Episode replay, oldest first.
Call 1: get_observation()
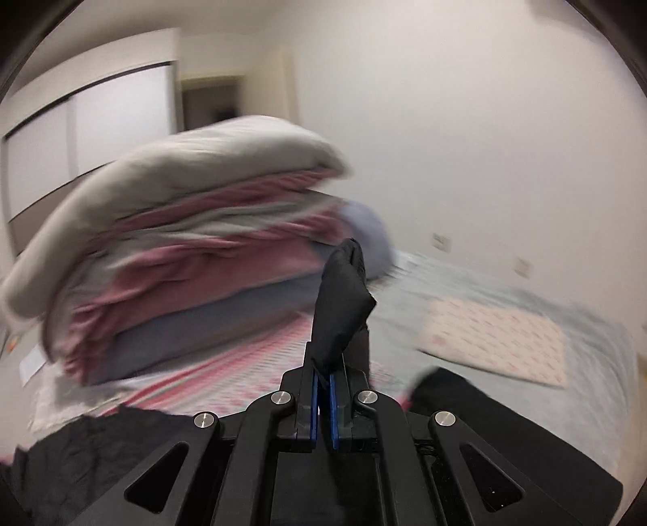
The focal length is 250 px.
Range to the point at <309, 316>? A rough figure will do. 539 mm
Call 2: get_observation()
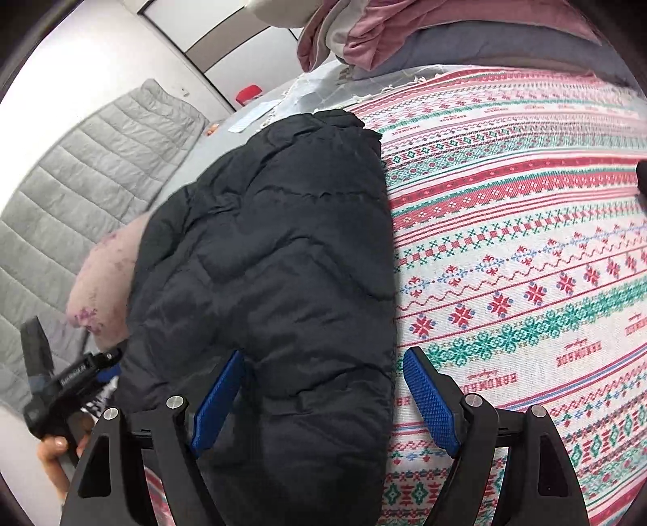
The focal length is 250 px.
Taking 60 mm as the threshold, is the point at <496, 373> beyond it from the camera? Yes
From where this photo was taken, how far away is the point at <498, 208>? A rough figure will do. 174 mm
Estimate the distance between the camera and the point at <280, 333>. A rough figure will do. 132 mm
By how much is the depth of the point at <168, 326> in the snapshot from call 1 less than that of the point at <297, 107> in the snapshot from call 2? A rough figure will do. 146 mm
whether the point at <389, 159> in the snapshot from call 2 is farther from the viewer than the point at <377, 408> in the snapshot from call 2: Yes
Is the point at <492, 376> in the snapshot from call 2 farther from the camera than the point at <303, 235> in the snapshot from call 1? No
